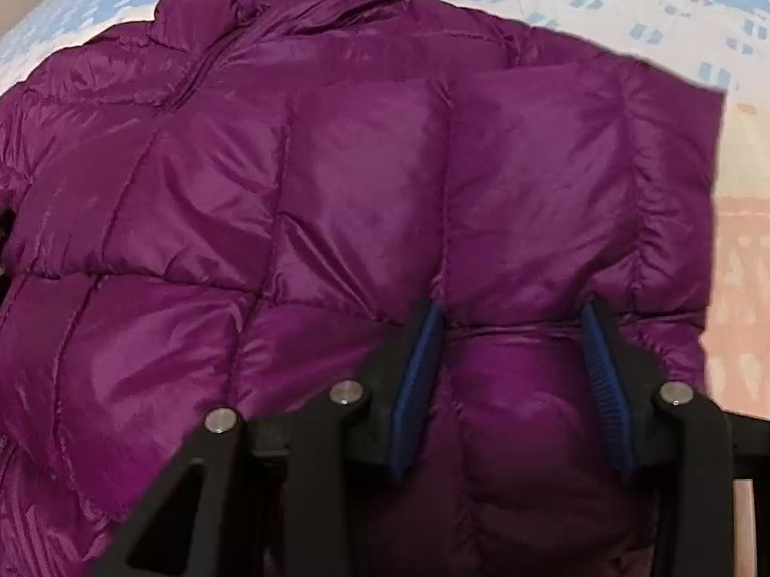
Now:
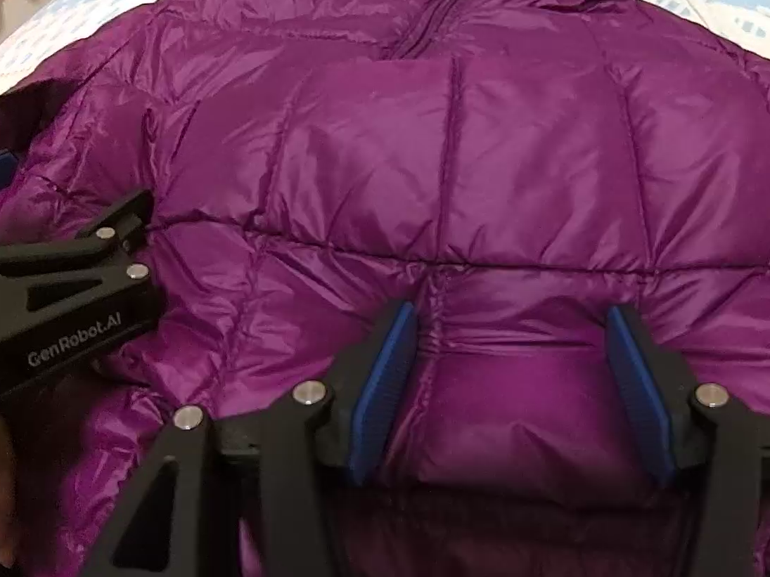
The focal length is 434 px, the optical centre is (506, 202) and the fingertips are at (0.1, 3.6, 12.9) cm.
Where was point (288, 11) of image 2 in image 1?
[106, 78]
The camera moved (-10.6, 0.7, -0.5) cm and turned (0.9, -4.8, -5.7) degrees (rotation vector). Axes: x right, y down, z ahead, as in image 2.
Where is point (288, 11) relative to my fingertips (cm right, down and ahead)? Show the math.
Match in image 1: (106, 78)
Lens distortion: too large to triangulate
Estimated depth ≈ 20.1 cm
Right of the camera ≈ -12.1 cm
Down from the camera ≈ -10.6 cm
From the fingertips = (right, down, depth) − fingertips = (-12.1, -10.6, 20.1) − (0.1, 3.6, 12.9) = (-12.2, -14.2, 7.2) cm
Would closing now pinch that exact spot? no
